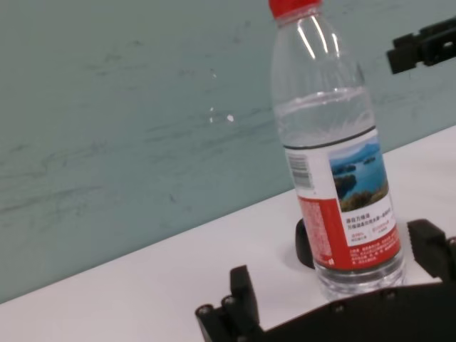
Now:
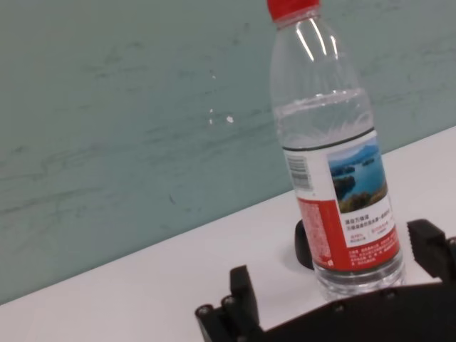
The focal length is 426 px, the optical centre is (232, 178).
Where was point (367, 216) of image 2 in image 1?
[368, 215]
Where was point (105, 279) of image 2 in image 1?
[105, 278]
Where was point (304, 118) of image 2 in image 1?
[305, 116]
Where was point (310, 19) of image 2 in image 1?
[311, 17]
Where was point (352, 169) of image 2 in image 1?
[353, 168]
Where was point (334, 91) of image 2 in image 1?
[335, 89]
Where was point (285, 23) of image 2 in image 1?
[286, 21]
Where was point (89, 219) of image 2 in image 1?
[89, 218]
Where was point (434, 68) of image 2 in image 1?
[435, 67]
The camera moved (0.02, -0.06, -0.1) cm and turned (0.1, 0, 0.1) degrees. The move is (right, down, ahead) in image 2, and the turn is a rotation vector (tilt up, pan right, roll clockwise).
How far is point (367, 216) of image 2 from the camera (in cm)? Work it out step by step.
Same point in image 1: (368, 215)
Lens distortion: small
With the camera's turn undone = (368, 215) rotated by (-0.1, 0, -0.1) degrees = (368, 216)
Disparity in x = 368 − 367 = 1 px, too small to triangulate
Depth by eye ≈ 27.8 cm
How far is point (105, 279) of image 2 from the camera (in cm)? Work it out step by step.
Same point in image 1: (105, 278)
Lens distortion: small
With the camera's turn undone = (105, 278) rotated by (-0.1, 0, -0.1) degrees = (105, 279)
Disparity in x = 105 − 105 = 0 px, too small to triangulate
Depth by eye ≈ 48.8 cm
